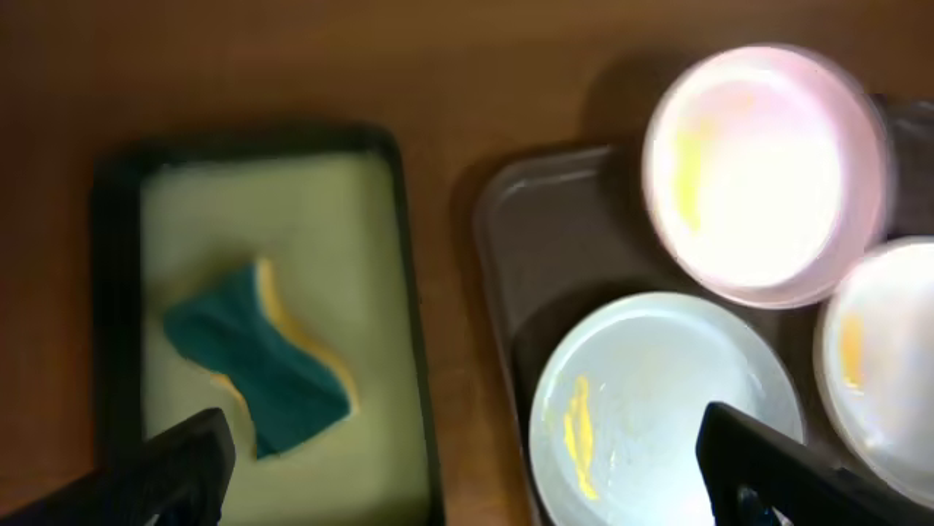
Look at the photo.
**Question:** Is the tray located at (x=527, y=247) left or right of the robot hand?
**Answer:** right

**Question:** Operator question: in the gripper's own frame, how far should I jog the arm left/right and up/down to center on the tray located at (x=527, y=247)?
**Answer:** right 4.3 cm / down 6.9 cm

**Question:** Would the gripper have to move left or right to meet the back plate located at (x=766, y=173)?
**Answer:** right

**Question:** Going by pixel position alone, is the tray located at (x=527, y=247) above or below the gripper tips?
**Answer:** above

